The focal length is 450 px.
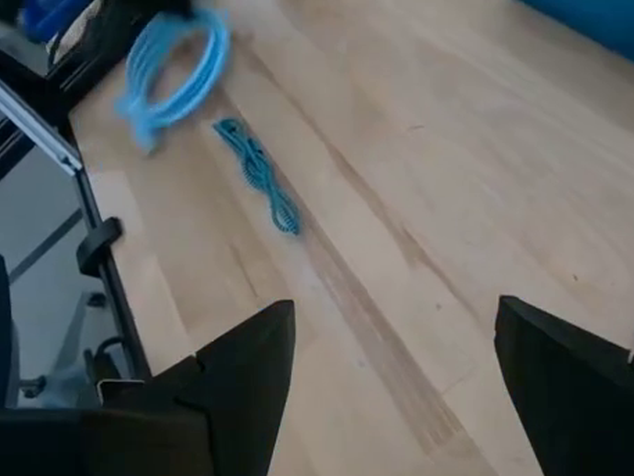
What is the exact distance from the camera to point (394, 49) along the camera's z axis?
0.372 metres

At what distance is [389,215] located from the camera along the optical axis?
12.57 inches

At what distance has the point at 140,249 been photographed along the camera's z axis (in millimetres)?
435

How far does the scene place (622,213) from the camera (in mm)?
246

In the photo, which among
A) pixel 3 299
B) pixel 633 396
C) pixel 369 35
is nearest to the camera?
pixel 633 396

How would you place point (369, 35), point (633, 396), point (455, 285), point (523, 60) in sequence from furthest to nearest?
point (369, 35), point (523, 60), point (455, 285), point (633, 396)

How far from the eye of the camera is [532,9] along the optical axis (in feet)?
1.054

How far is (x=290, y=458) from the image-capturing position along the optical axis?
293mm

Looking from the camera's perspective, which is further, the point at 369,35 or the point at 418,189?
the point at 369,35

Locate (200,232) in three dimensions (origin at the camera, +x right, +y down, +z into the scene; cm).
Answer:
(-10.1, -0.5, 40.6)

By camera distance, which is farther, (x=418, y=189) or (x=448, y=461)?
(x=418, y=189)

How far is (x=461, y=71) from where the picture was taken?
1.090 ft

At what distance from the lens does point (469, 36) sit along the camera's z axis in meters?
0.340

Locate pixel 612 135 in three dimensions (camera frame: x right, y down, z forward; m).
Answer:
(0.182, -0.063, 0.263)

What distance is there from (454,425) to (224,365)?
22.0 cm

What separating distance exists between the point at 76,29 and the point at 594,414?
0.743 m

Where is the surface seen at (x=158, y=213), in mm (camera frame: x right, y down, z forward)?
(-150, -24, 442)

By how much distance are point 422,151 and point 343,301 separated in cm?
12.2

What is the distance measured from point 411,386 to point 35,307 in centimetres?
184.0

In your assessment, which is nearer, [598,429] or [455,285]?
[598,429]

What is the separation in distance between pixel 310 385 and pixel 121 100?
421 mm

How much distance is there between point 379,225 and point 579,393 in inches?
9.94

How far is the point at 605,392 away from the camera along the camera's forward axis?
0.063 meters
